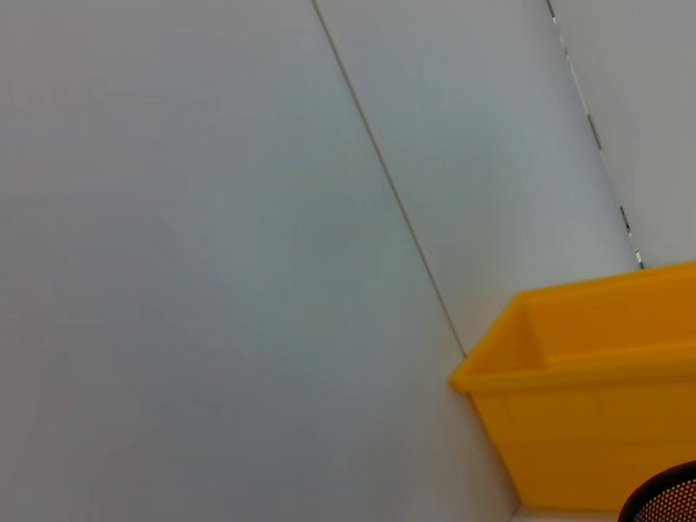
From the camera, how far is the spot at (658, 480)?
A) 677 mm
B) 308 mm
B
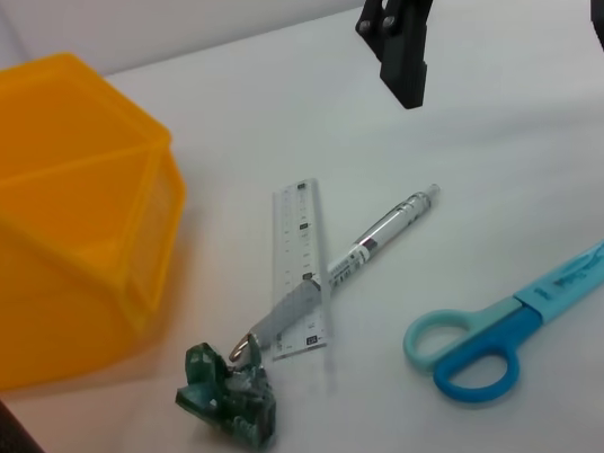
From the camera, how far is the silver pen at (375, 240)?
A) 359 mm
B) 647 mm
A
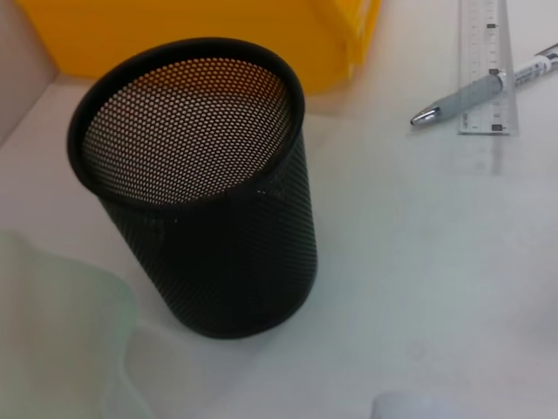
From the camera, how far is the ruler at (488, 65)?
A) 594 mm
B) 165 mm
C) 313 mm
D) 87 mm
C
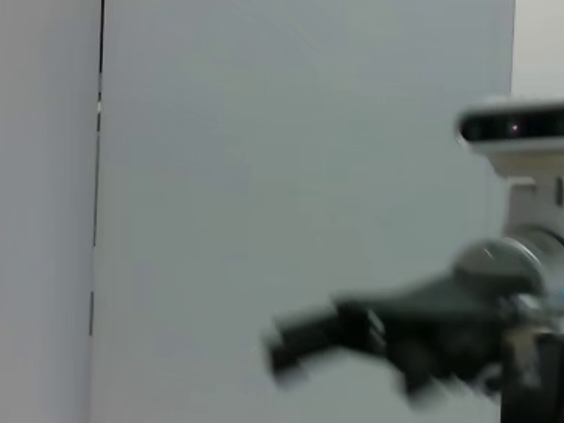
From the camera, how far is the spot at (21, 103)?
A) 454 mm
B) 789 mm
B
